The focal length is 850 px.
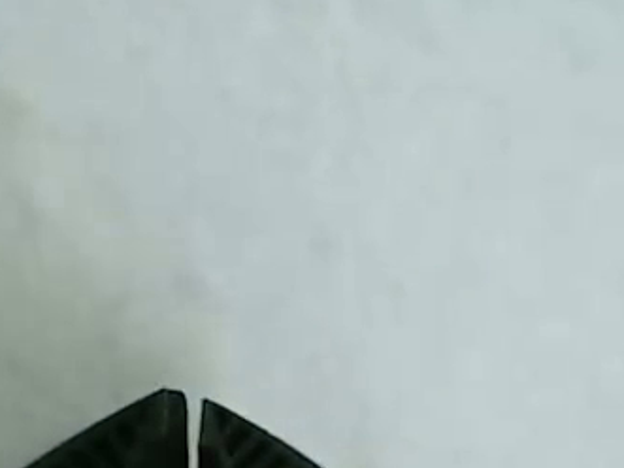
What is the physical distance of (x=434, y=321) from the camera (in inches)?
5.57

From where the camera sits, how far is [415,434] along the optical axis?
0.138 metres

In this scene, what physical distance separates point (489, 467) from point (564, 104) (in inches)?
2.44

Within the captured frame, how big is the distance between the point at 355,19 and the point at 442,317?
0.052 meters

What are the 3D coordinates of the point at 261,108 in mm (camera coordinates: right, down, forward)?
(-9, -21, 144)

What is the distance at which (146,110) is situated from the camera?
5.57 inches

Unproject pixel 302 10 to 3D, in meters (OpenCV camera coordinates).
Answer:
(-0.002, -0.038, 0.148)

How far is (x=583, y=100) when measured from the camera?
0.151 m

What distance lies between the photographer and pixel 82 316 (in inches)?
5.29

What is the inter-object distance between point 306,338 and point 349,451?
0.020m

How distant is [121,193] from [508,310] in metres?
0.067

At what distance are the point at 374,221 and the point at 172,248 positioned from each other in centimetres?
3.4

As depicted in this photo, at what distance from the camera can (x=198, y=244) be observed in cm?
13.9

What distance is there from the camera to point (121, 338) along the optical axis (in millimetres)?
135

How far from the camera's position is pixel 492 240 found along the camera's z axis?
0.476 feet

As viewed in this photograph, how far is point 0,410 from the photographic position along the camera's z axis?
0.427 ft

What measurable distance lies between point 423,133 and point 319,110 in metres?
0.018

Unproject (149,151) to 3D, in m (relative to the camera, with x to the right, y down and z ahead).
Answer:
(-0.027, -0.014, 0.140)
